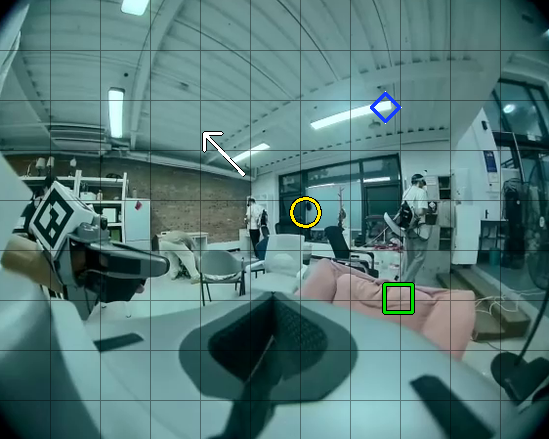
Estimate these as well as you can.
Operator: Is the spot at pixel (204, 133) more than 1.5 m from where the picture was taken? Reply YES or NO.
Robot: YES
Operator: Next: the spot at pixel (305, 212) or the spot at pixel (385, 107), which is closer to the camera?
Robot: the spot at pixel (385, 107)
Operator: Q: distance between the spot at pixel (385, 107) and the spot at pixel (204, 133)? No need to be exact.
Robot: ~3.3 m
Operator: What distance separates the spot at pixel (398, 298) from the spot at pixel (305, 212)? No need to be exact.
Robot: ~4.2 m
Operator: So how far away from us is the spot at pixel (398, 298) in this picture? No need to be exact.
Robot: ~0.4 m
